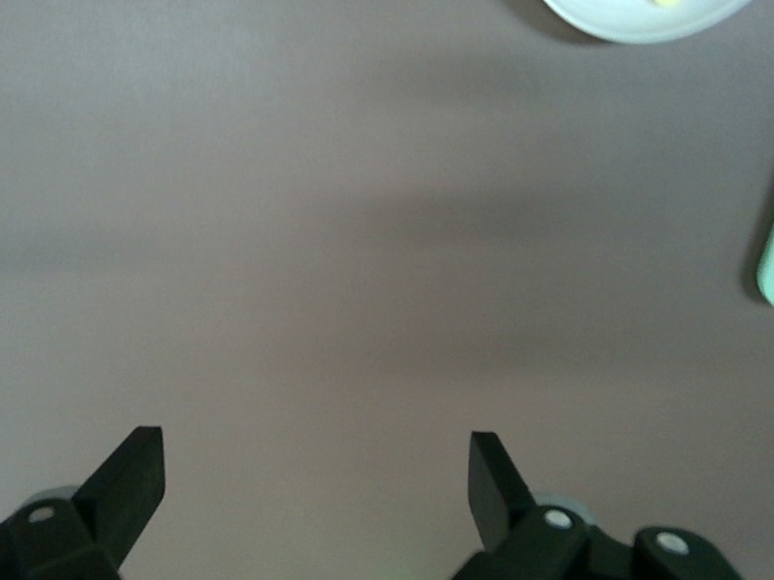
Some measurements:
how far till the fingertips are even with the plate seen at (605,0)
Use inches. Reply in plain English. For the fingertips to be even with the plate seen at (605,0), the arm must advance 8.1 in.
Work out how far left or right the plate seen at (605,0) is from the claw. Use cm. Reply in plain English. To be in line with the plate seen at (605,0), the fingertips should slide 18.4 cm to the right.
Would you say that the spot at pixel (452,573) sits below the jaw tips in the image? Yes.
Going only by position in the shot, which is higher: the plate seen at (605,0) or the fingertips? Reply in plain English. In the shot, the plate seen at (605,0) appears higher than the fingertips.
